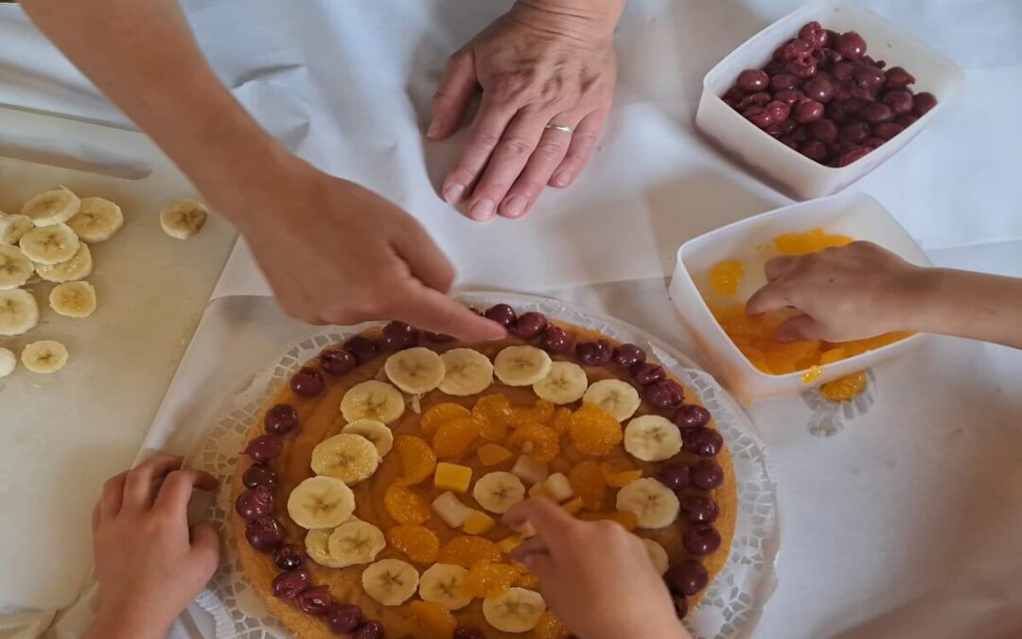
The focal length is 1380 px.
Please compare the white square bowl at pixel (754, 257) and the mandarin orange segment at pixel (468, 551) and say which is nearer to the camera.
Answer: The mandarin orange segment.
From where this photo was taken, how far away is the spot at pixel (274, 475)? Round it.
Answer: 73 centimetres.
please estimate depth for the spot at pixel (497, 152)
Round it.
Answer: 85 centimetres.
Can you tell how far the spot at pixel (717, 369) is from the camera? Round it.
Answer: 80 centimetres.
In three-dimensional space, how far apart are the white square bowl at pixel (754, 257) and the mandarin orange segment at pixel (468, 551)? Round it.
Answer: 26 centimetres.
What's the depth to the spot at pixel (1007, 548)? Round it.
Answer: 74 centimetres.
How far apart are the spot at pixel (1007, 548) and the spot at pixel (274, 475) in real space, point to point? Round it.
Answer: 40 centimetres.
